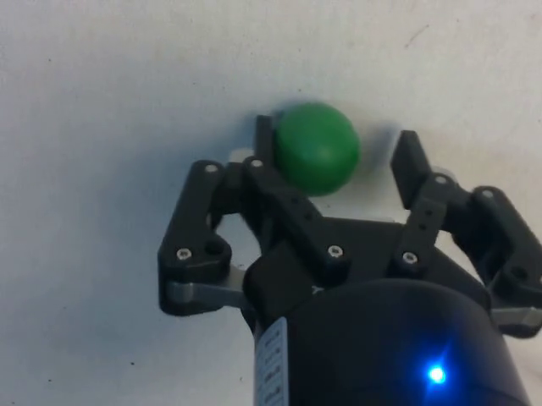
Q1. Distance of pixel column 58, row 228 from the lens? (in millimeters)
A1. 300 mm from the camera.

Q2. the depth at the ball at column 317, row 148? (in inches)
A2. Approximately 8.3 in.

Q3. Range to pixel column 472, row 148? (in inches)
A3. Close to 10.6 in.

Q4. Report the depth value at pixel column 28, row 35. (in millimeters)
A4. Roughly 226 mm from the viewpoint.

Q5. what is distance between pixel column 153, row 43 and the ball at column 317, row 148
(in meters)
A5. Best guess: 0.088 m.

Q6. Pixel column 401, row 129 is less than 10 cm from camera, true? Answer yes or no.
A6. no

